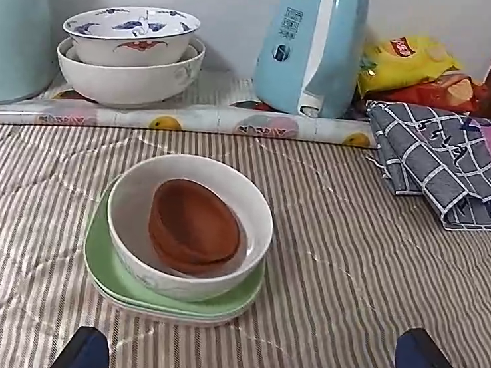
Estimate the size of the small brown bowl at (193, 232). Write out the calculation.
Physical size ≈ 7.3 cm
Edges: (157, 188), (221, 265)
Size in pixels = √((221 − 157)² + (265 − 188)²) = 100 px
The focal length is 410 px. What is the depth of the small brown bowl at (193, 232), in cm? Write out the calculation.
Depth = focal length × physical size ÷ size in pixels = 410 × 7.3 ÷ 100 = 29.9 cm
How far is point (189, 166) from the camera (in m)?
0.332
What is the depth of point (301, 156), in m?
0.497
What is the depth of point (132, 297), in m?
0.281
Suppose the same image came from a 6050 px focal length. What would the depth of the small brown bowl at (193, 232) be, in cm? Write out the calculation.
Depth = focal length × physical size ÷ size in pixels = 6050 × 7.3 ÷ 100 = 441.6 cm
